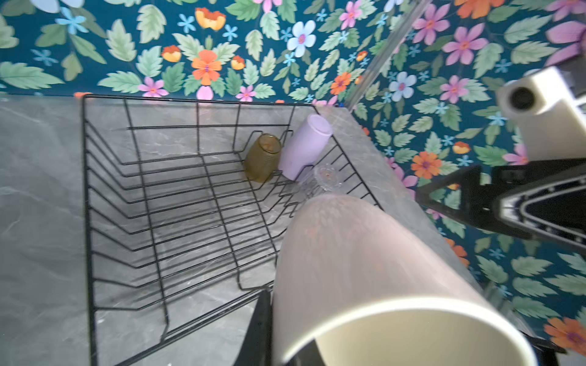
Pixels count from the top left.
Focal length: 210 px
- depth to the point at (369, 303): 52 mm
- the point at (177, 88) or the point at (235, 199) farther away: the point at (177, 88)
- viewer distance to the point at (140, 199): 360 mm
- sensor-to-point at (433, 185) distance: 226 mm
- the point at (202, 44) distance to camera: 471 mm
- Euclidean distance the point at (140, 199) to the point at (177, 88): 302 mm
